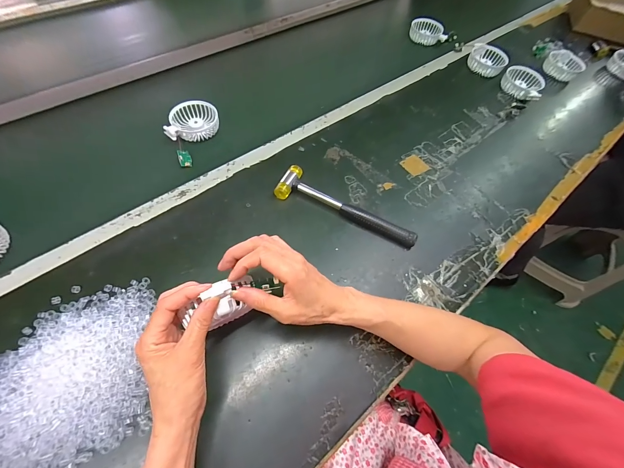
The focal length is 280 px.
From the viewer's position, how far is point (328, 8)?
844mm

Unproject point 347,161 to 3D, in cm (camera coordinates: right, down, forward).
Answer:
(6.7, -13.7, 52.9)

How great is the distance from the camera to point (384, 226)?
453mm

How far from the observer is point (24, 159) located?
607mm

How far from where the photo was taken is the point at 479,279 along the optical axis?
1.456 ft

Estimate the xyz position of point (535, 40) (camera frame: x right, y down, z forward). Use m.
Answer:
(0.664, -0.573, 0.832)

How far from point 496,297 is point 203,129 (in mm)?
1228

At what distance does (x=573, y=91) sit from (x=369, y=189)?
2.634 feet

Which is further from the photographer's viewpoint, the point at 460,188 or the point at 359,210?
the point at 460,188

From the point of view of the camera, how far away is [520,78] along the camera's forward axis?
673 millimetres

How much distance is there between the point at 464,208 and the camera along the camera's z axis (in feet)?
1.666

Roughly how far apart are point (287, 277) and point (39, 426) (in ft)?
0.960

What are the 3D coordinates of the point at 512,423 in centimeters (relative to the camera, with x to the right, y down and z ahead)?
(16.7, 15.8, 23.4)

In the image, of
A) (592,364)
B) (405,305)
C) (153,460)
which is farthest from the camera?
(592,364)

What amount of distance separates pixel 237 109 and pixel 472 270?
750 mm

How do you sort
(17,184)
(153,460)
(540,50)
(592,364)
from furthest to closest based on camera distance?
1. (592,364)
2. (540,50)
3. (17,184)
4. (153,460)

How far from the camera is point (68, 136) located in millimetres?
639

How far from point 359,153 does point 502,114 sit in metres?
0.378

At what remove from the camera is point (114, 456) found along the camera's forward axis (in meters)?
0.299

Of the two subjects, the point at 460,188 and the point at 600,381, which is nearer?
the point at 460,188

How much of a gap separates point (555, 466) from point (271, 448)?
262 mm

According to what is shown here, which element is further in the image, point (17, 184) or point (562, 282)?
point (562, 282)

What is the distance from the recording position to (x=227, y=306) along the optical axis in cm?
29.6
